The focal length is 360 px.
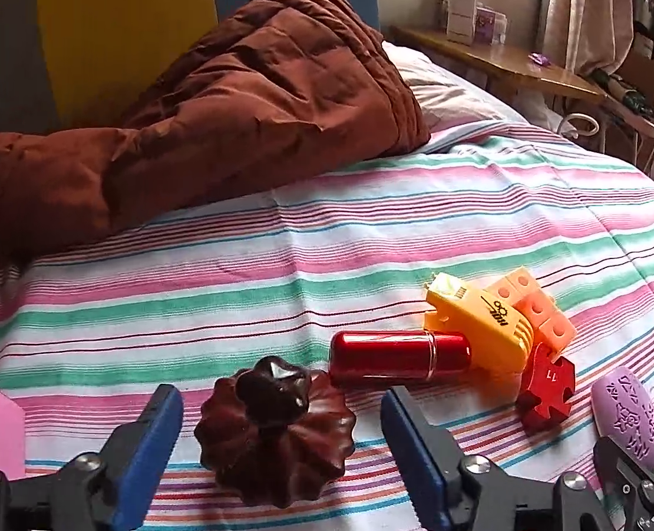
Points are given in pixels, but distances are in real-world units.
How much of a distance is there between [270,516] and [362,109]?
0.309 metres

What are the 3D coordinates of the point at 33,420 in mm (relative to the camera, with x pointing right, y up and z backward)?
(-157, -83, -134)

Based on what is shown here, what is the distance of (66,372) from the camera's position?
6.26 inches

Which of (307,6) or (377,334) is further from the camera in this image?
(307,6)

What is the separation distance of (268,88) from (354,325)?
8.65 inches

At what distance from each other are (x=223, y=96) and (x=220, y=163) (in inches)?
2.49

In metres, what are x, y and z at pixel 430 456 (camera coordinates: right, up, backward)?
(0.027, -0.046, -0.077)

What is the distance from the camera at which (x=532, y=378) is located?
0.168 meters

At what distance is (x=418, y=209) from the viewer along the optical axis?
0.929 ft

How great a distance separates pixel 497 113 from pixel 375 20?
0.479 meters

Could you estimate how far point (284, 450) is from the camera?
0.368 feet

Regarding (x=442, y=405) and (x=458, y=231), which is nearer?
(x=442, y=405)

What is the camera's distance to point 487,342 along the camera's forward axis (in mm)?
176

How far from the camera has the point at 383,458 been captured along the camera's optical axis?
0.149m

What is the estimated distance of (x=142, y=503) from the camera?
64 mm

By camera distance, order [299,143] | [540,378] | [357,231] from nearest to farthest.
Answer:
[540,378] < [357,231] < [299,143]

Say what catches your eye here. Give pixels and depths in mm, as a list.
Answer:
- dark brown round brush (276,440): 112 mm
- pink box (6,424): 112 mm
- striped bedspread (177,307): 202 mm
- red tube (400,354): 167 mm
- brown quilt (223,130): 247 mm
- red block (545,385): 164 mm

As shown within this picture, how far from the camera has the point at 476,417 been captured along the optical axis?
0.166 meters
